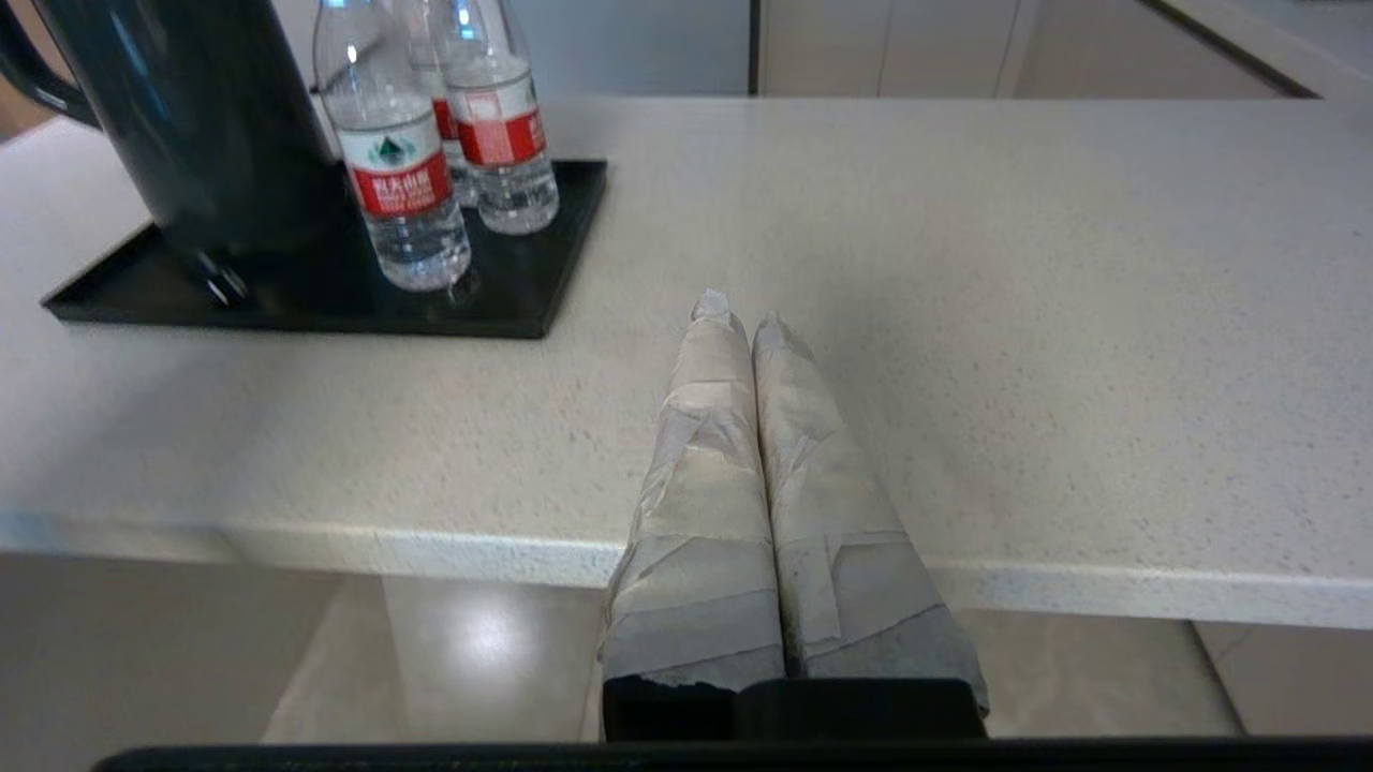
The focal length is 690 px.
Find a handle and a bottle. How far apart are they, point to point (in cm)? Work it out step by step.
Handle: at (59, 94), depth ≈ 44.7 cm
Bottle: at (502, 82), depth ≈ 46.0 cm
Offset across the image ≈ 28.7 cm
Depth offset = 46.0 - 44.7 = 1.3 cm
Straight-line distance = √(offset across the image² + depth offset²) = √(28.7² + 1.3²) = 28.7 cm
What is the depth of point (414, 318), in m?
0.437
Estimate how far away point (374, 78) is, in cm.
40.4
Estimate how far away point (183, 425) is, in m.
0.373
